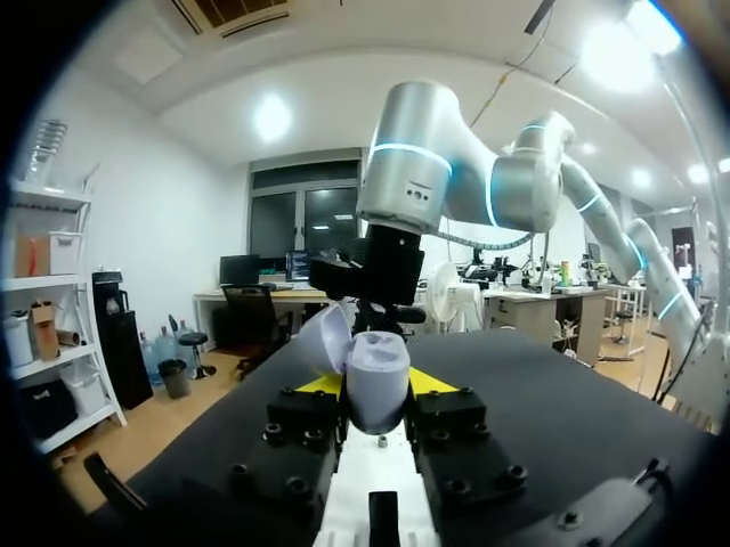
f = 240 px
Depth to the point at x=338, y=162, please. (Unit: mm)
2942 mm

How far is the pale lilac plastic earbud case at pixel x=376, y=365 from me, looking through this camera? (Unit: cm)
8.7 cm

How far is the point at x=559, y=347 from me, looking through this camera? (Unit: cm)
137.2 cm

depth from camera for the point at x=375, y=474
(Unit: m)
0.172 m

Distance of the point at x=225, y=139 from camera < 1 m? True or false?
false

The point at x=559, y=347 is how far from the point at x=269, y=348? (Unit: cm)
230.4 cm

